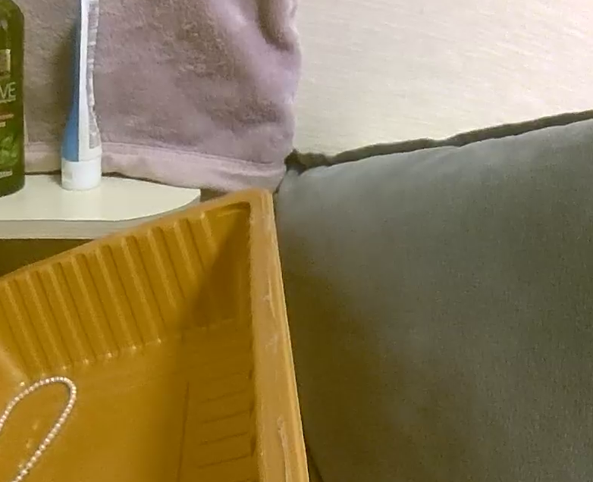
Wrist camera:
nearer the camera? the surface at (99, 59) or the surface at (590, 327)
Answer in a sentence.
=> Between the surface at (99, 59) and the surface at (590, 327), the one that comes first in depth is the surface at (590, 327).
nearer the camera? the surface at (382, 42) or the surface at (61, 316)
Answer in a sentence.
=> Between the surface at (382, 42) and the surface at (61, 316), the one that comes first in depth is the surface at (61, 316).
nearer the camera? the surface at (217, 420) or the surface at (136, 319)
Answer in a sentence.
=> Between the surface at (217, 420) and the surface at (136, 319), the one that comes first in depth is the surface at (217, 420).
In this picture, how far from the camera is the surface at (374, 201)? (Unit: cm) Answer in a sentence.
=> Measured from the camera, the surface at (374, 201) is 28.7 centimetres away.
